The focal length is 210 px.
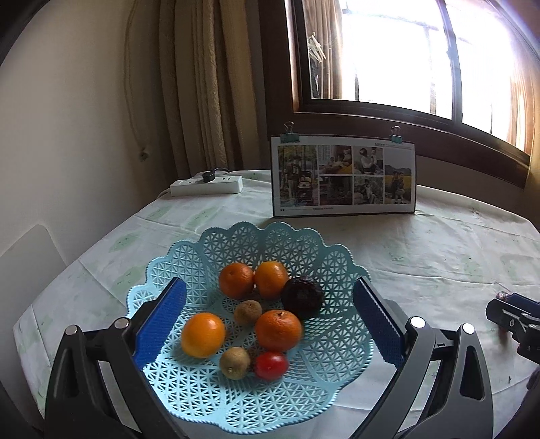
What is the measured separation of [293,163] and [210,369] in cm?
31.7

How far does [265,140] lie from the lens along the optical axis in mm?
809

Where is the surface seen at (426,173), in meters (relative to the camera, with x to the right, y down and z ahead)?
(0.586, -0.179, 0.590)

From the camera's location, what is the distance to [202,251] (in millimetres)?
232

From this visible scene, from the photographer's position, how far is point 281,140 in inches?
13.18

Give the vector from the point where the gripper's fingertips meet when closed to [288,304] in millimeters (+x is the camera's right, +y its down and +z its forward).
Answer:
(18, 41, 48)

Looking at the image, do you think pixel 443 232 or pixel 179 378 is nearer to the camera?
pixel 179 378

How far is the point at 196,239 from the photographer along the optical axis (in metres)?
0.319

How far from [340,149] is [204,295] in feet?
1.020

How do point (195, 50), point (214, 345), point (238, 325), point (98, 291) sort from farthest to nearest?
point (195, 50) → point (98, 291) → point (238, 325) → point (214, 345)

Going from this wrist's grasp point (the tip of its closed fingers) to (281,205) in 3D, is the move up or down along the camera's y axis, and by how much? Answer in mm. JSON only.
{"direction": "up", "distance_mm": 62}

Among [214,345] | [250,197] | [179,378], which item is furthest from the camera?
[250,197]

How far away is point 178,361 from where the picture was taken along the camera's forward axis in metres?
0.135

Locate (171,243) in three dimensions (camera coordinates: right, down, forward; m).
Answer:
(-0.157, 0.037, 0.312)

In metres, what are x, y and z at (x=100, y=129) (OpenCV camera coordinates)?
(-0.567, -0.310, 0.479)

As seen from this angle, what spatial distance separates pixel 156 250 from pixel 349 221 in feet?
1.070

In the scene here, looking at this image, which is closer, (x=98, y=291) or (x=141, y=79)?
(x=98, y=291)

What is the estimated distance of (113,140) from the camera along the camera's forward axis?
53.9 cm

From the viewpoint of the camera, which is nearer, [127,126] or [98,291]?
[98,291]

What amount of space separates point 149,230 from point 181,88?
60.5 centimetres

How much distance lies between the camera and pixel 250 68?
0.616 m

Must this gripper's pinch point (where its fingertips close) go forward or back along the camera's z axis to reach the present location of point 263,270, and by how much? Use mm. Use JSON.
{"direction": "forward", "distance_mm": 73}

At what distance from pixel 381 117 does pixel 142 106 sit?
94.6 cm

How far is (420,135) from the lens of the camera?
0.558 metres

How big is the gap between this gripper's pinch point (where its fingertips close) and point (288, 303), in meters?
0.065

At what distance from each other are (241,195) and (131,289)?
33.9 centimetres

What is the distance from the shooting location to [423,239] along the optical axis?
0.901 feet
